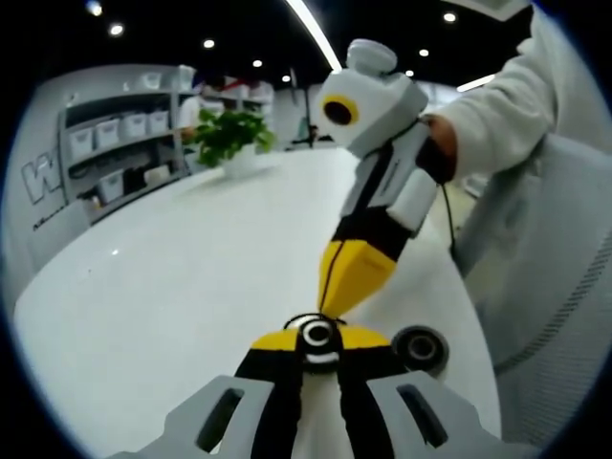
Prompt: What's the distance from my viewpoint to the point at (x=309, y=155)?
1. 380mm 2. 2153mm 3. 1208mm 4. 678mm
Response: 3

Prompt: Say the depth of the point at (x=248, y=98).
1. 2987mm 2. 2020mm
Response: 1

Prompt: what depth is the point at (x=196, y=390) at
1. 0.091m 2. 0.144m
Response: 1

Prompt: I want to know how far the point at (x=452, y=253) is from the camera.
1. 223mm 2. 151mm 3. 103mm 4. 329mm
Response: 1

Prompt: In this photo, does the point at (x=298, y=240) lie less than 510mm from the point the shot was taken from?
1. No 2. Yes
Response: 2

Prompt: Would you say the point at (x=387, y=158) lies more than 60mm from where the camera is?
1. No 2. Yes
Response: 2

